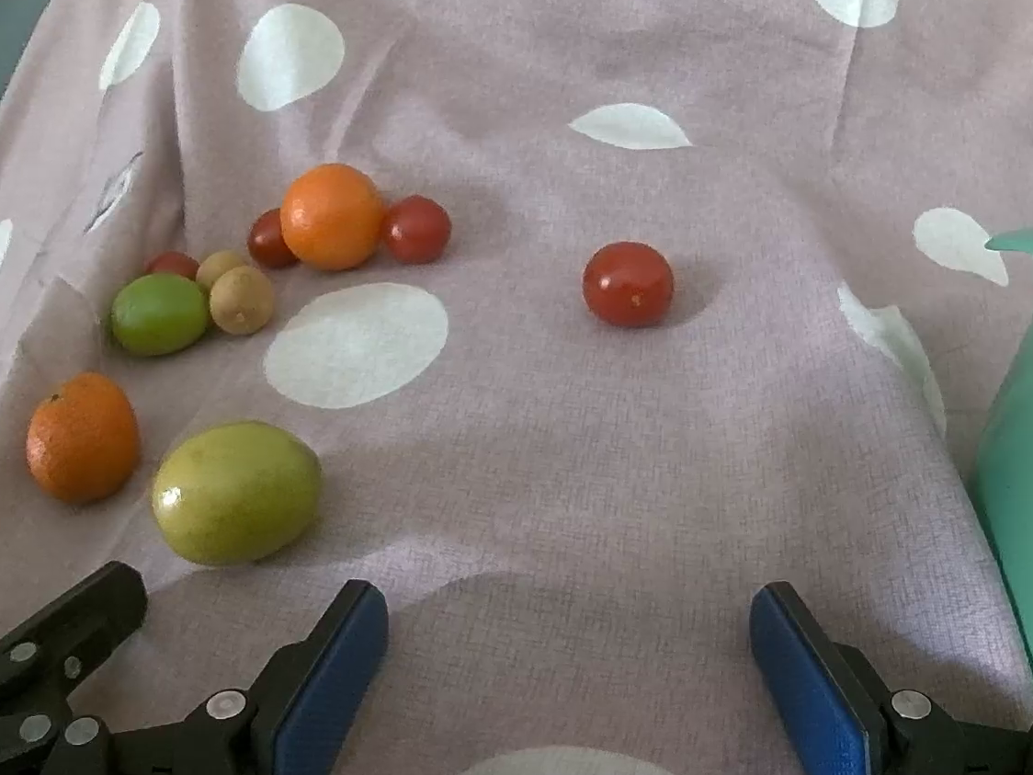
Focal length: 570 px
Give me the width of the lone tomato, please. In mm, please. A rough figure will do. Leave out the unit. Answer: 30
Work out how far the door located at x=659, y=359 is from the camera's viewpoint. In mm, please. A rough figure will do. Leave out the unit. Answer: Can't see any door.
